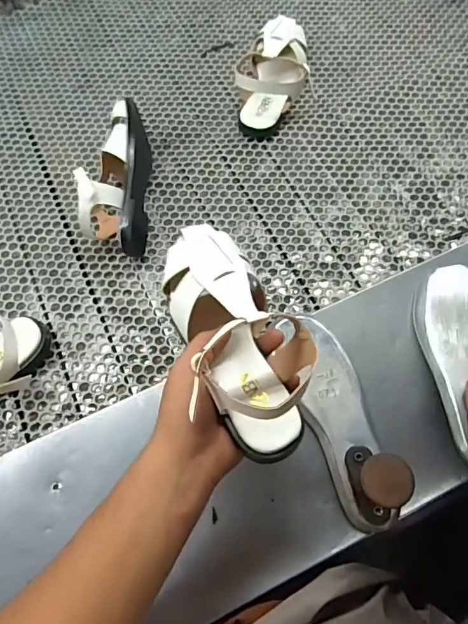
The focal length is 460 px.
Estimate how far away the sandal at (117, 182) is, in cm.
64.2
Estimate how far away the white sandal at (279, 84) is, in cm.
74.3
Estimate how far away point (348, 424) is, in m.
0.442
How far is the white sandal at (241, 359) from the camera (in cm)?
41.2
